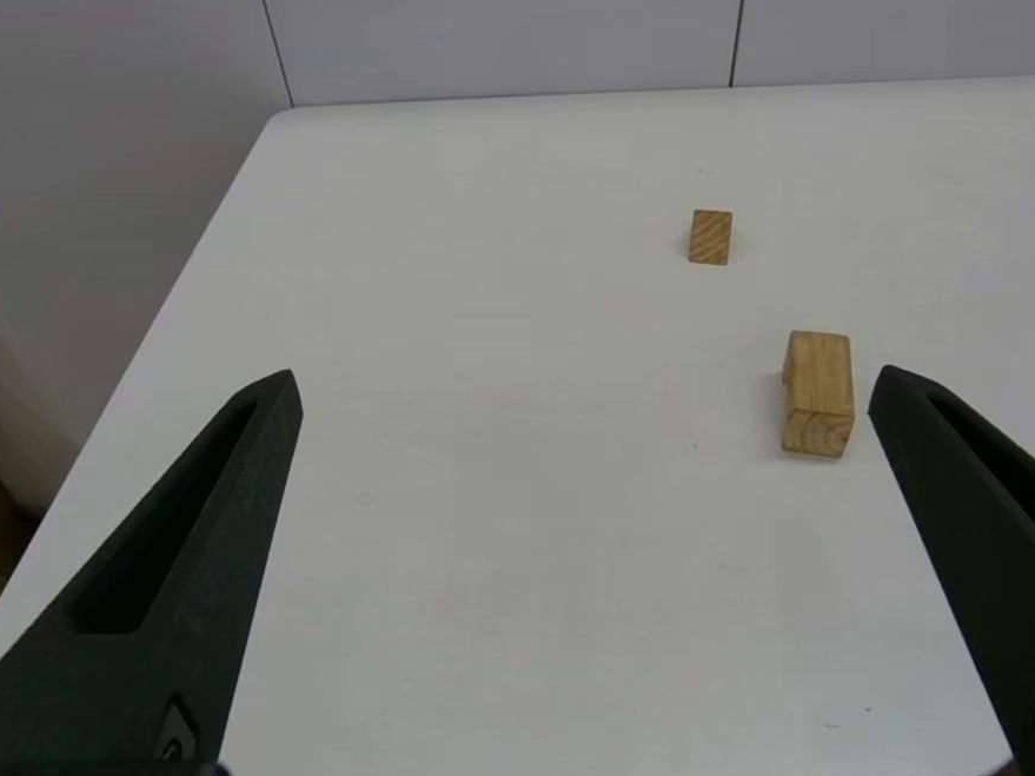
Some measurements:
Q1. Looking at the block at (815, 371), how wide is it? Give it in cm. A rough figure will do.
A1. 3

